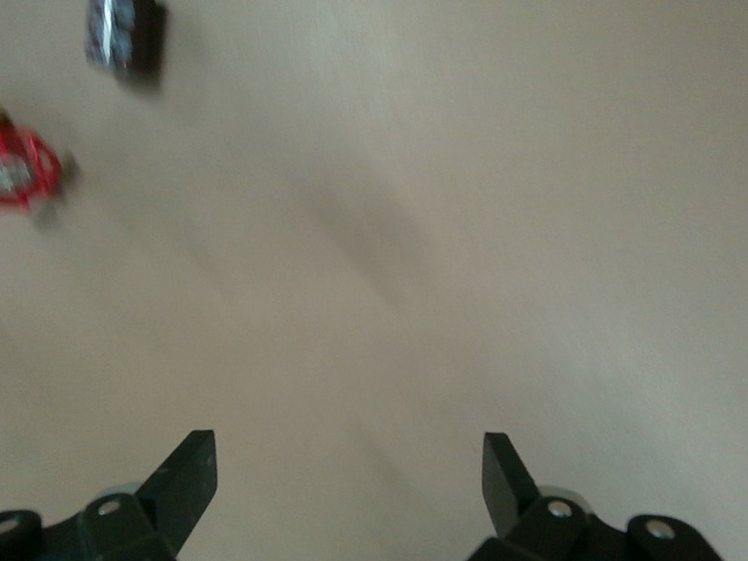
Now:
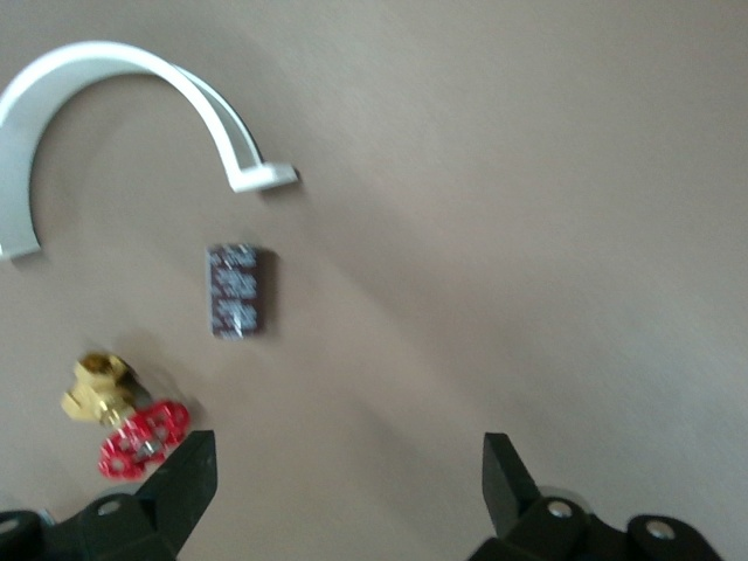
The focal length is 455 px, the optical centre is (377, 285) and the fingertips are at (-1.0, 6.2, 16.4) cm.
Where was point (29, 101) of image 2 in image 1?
out of view
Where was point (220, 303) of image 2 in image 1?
[92, 13]
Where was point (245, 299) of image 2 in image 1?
[120, 23]
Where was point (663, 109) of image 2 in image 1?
out of view
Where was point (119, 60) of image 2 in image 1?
out of view
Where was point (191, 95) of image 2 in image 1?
out of view
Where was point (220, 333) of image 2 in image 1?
[91, 52]
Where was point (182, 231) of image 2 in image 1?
out of view
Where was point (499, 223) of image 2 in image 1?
out of view
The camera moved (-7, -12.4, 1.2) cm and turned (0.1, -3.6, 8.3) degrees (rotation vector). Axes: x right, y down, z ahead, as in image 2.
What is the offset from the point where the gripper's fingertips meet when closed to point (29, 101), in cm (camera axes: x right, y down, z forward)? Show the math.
Same point in image 1: out of view, so can't triangulate
Depth by eye ≈ 24.4 cm
Right of the camera ≈ -18.9 cm
Down from the camera ≈ -10.0 cm
Offset = (right, down, depth) - fingertips = (-18.9, -10.0, 24.4) - (-1.0, 6.2, 16.4) = (-17.9, -16.2, 8.0) cm
Between the fingers? no
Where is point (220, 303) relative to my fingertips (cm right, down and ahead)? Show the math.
Same point in image 1: (92, 13)
Lens distortion: small
Without the rotation = (92, 13) rotated by (-0.1, 3.6, -8.3) degrees = (96, 65)
Shift in y = 65 - 303 = -238 px
Pixels from centre = 65 - 285 = -220 px
Depth = (focal length * move down - pixels from centre * move ahead) / shift = (455 * (-12.4) - (-220) * 1.2) / (-238) = (-5642 - (-264)) / (-238) = -5378 / (-238) = 22.6 cm
Right of the camera = (x - centre x) * depth / focal length = (220 - 377) * 22.6 / 455 = -7.8 cm
Down from the camera = (y - centre y) * depth / focal length = (303 - 285) * 22.6 / 455 = 0.9 cm
Offset = (right, down, depth) - fingertips = (-7.8, 0.9, 22.6) - (-1.0, 6.2, 16.4) = (-6.8, -5.3, 6.2) cm
Between the fingers? no
